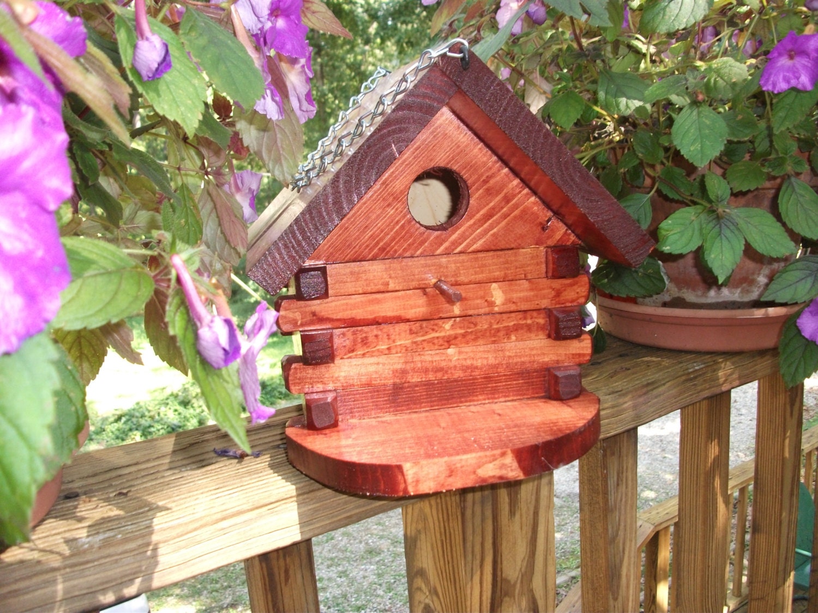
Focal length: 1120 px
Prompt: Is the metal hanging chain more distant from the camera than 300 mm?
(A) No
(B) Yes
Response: (B) Yes

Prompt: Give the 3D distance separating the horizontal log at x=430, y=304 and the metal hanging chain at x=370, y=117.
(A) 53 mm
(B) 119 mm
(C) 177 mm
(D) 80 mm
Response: (B) 119 mm

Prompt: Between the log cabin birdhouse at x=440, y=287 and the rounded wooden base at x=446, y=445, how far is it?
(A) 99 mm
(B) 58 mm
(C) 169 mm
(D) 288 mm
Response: (A) 99 mm

